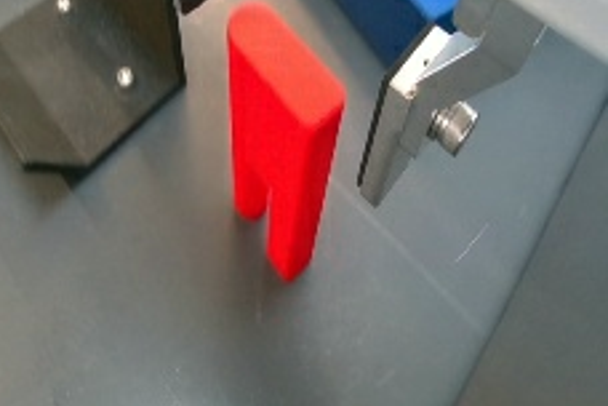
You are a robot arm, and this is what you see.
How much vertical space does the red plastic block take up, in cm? 10.1
